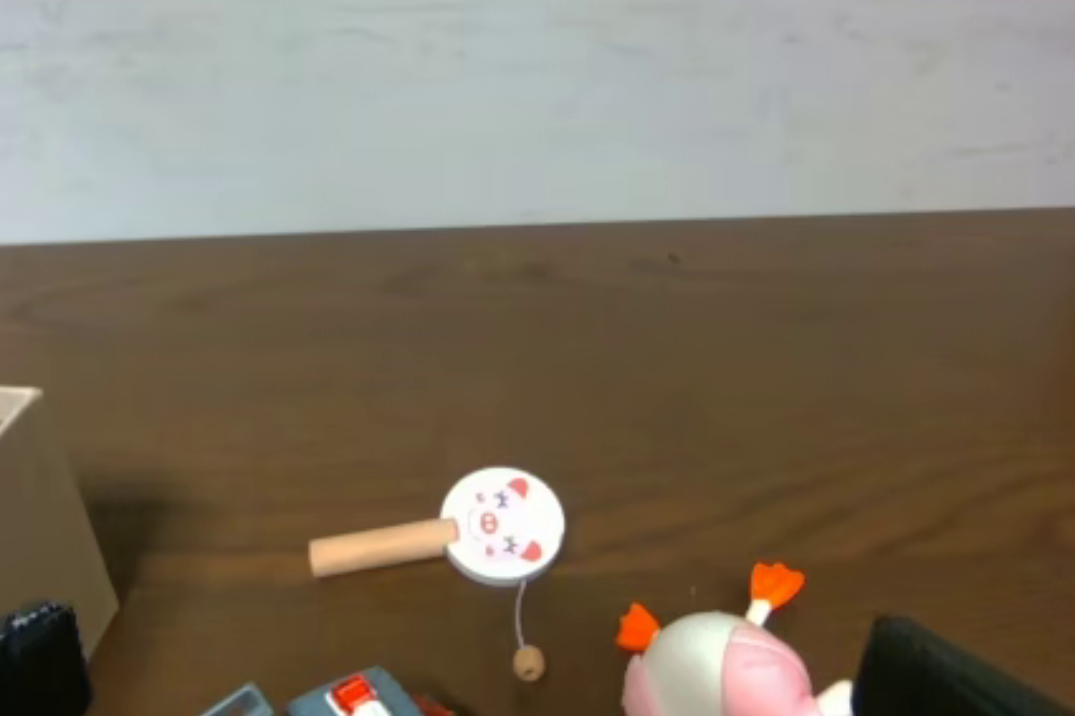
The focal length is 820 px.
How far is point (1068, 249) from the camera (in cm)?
57.1
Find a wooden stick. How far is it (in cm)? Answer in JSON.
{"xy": [405, 542], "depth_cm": 32.5}
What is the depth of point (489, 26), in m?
0.540
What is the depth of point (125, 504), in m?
0.366
